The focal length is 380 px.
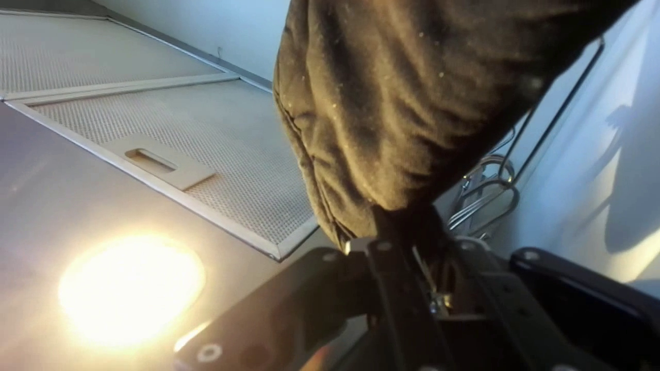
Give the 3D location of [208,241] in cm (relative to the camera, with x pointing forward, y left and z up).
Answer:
(23.8, 7.9, -3.5)

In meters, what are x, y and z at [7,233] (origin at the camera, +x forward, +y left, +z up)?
(0.204, 0.175, -0.025)

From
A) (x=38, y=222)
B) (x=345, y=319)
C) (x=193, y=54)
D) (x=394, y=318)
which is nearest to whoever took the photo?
(x=394, y=318)

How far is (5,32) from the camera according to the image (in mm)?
436

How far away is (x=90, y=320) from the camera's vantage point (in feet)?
0.561

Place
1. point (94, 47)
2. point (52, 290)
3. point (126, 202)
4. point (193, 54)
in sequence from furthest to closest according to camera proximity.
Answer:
point (193, 54), point (94, 47), point (126, 202), point (52, 290)

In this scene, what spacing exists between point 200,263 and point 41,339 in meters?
0.077

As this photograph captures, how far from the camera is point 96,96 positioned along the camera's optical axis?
35.9 cm

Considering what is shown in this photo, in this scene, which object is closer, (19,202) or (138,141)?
(19,202)

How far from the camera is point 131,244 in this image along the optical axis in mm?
216

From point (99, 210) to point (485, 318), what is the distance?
0.759 ft

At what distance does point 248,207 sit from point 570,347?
234mm

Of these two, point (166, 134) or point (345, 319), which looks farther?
point (166, 134)

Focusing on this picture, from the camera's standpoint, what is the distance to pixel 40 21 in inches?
19.77

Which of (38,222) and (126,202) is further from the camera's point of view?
(126,202)

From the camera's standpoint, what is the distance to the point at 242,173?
317mm

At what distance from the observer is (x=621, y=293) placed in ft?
0.329

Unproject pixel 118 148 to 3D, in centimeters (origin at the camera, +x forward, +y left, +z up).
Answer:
(29.6, 16.8, 3.0)

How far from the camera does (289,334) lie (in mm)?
96

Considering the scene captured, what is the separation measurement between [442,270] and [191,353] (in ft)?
0.275

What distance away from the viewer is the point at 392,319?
0.084 meters

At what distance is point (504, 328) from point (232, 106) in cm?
41.2

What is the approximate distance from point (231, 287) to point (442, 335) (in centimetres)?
15.8
